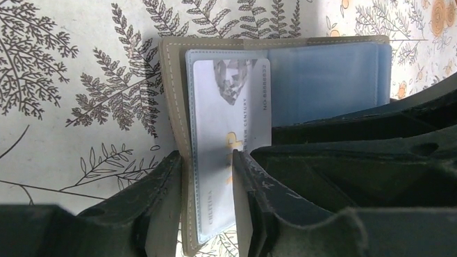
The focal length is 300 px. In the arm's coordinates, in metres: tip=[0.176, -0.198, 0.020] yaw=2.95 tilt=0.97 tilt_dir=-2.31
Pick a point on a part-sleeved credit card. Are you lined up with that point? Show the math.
Part-sleeved credit card: at (228, 121)
Where the gripper would land if it went straight down: (209, 158)
Offset right in the picture ≈ 0.009 m
Offset up in the picture ≈ 0.018 m
Picture right, in the arm's axes = (cos(yaw), sin(yaw)) = (cos(2.95), sin(2.95)) = (-0.982, 0.190)
Picture up, in the arm's axes = (-sin(yaw), cos(yaw)) = (-0.190, -0.982)
Move = offset right × picture right + offset up × picture up = 0.009 × (-0.982, 0.190) + 0.018 × (-0.190, -0.982) = (-0.012, -0.016) m
New position = tip + move = (0.176, -0.198) + (-0.012, -0.016) = (0.164, -0.214) m
Length of the move = √((-0.012)² + (-0.016)²) = 0.02000 m
Lined up (within 0.02 m)? 0.02000 ≥ 0.02, so no
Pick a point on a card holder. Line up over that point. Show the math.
Card holder: at (172, 100)
Where the gripper would land if it went straight down: (209, 158)
Offset right in the picture ≈ -0.020 m
Offset up in the picture ≈ 0.029 m
Picture right, in the arm's axes = (cos(yaw), sin(yaw)) = (cos(2.95), sin(2.95)) = (-0.982, 0.190)
Picture up, in the arm's axes = (-sin(yaw), cos(yaw)) = (-0.190, -0.982)
Move = offset right × picture right + offset up × picture up = -0.020 × (-0.982, 0.190) + 0.029 × (-0.190, -0.982) = (0.014, -0.032) m
New position = tip + move = (0.176, -0.198) + (0.014, -0.032) = (0.190, -0.230) m
Length of the move = √(0.014² + (-0.032)²) = 0.035 m
Lined up already (within 0.02 m)? 0.035 ≥ 0.02, so no
